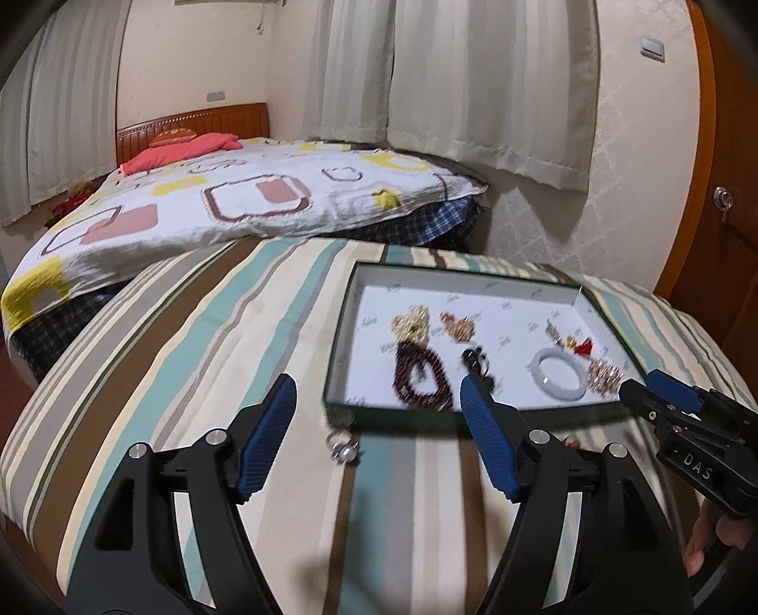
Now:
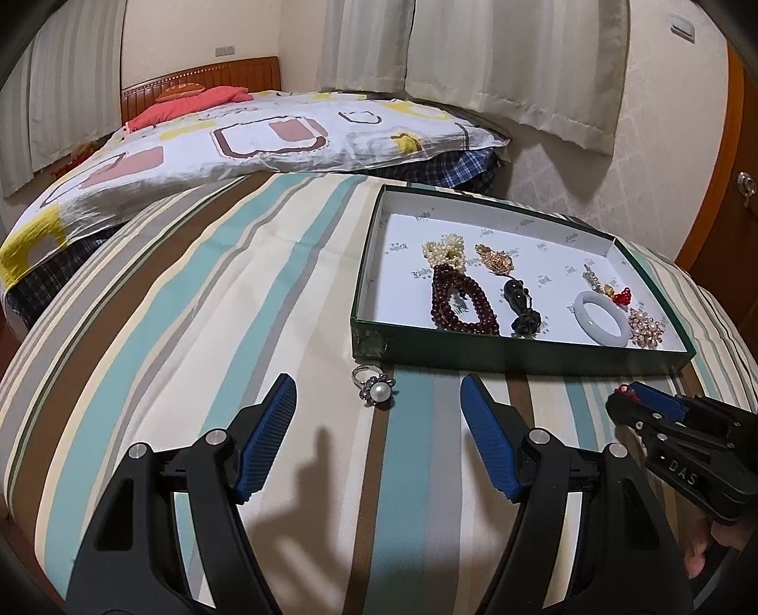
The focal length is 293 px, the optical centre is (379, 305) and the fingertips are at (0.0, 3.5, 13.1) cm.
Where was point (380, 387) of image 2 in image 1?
[348, 450]
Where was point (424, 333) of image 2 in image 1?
[380, 409]
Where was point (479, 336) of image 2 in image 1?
[433, 406]
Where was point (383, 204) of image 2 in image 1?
[357, 278]
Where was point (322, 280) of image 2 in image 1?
[302, 357]
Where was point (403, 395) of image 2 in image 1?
[367, 455]
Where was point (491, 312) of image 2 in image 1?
[446, 382]
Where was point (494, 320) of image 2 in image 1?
[449, 389]
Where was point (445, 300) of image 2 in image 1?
[405, 373]
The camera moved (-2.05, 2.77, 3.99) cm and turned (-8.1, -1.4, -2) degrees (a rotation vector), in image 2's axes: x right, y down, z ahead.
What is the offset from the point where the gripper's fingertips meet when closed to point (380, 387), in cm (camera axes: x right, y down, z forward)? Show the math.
Same point in image 1: (348, 450)
Lens distortion: too large to triangulate
Estimated depth: about 14.9 cm
Right of the camera = (x - centre x) * depth / focal length = (380 - 379) * 14.9 / 293 = 0.1 cm
Down from the camera = (y - centre y) * depth / focal length = (387 - 305) * 14.9 / 293 = 4.2 cm
From the fingertips = (right, down, depth) - fingertips = (0.1, 4.2, 14.9) - (0.0, 3.5, 13.1) = (0.1, 0.7, 1.8) cm
Between the fingers? no
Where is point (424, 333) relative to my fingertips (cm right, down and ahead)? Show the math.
Same point in image 1: (380, 409)
Lens distortion: small
Without the rotation = (380, 409) rotated by (8.1, 1.4, 2) degrees = (384, 364)
Shift in x = 384 - 424 = -40 px
Pixels from centre = 384 - 379 = 5 px
Depth = (focal length * move right - pixels from centre * move ahead) / shift = (293 * (-2.05) - 5 * 3.99) / (-40) = (-600.65 - 19.95) / (-40) = -620.6 / (-40) = 15.5 cm
Right of the camera = (x - centre x) * depth / focal length = (424 - 379) * 15.5 / 293 = 2.4 cm
Down from the camera = (y - centre y) * depth / focal length = (333 - 305) * 15.5 / 293 = 1.5 cm
From the fingertips = (right, down, depth) - fingertips = (2.4, 1.5, 15.5) - (0.0, 3.5, 13.1) = (2.4, -2.0, 2.4) cm
Between the fingers? no
